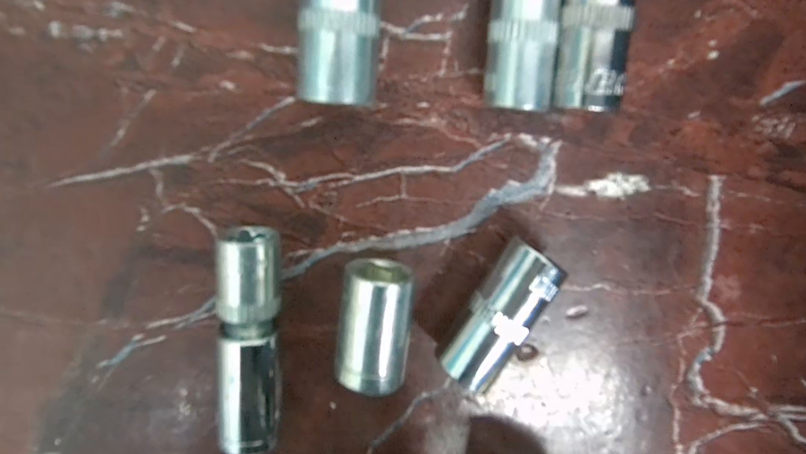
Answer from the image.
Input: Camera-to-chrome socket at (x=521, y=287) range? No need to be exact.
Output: 9 centimetres.
